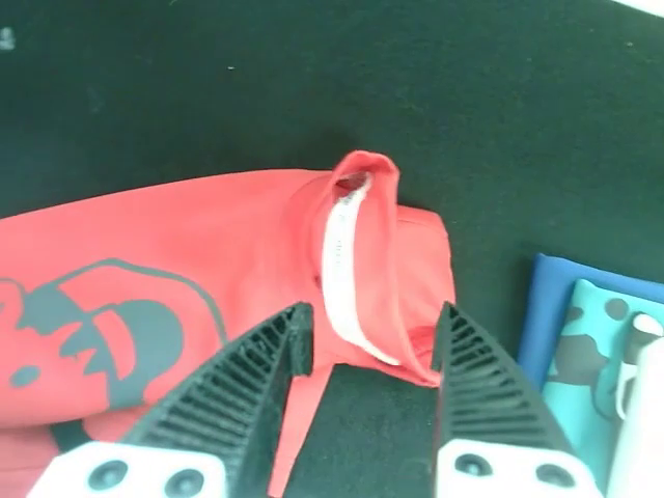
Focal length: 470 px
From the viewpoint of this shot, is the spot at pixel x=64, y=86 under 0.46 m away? Yes.
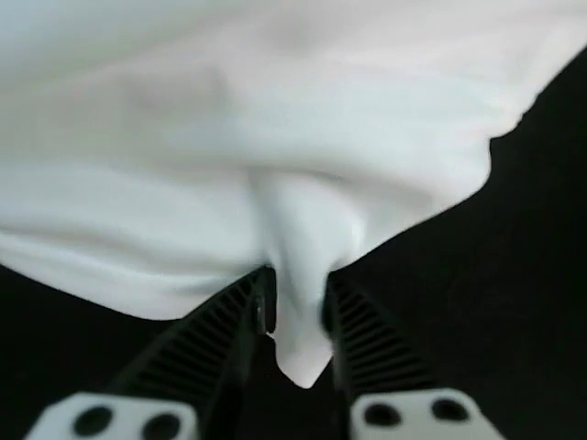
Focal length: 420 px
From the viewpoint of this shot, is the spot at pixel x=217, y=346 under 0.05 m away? No.
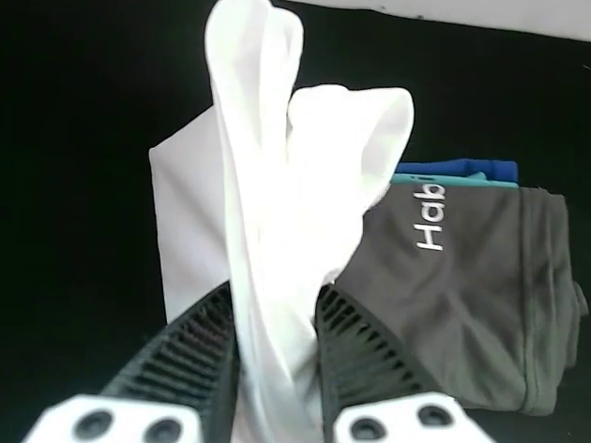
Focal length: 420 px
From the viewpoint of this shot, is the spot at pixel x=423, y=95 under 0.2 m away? No.
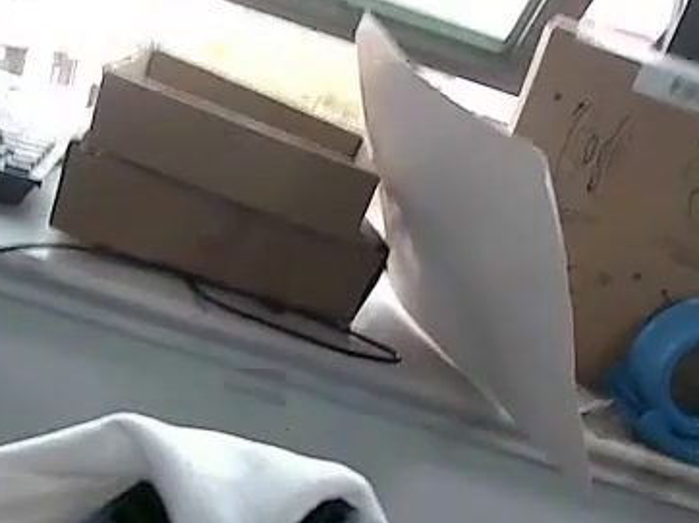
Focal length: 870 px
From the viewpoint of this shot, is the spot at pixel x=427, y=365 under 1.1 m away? Yes.
